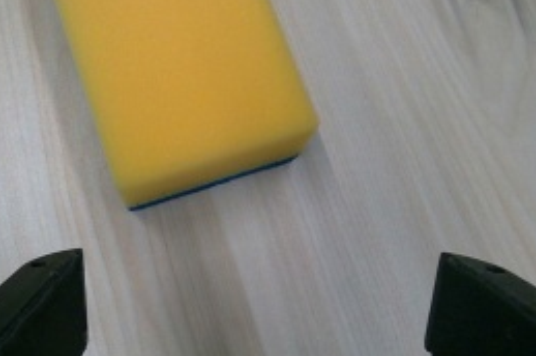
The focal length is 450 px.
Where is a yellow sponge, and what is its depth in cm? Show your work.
Pixel: (201, 108)
Opposite edges: (89, 103), (283, 39)
Size in pixels = sqrt((283 - 89)^2 + (103 - 39)^2) = 204 px
Real size ≈ 6.8 cm
Depth = focal length * real size / size in pixels = 450 * 6.8 / 204 = 15.0 cm
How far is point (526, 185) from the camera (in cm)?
18.4
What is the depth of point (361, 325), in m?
0.17
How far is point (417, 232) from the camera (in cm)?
17.9
